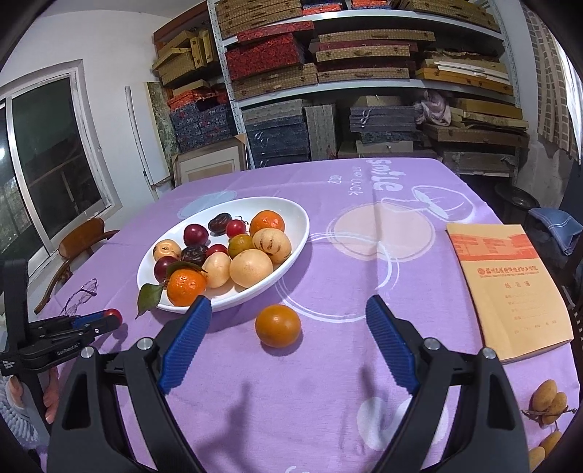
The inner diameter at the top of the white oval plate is 25.6 centimetres.
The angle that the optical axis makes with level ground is 32°.
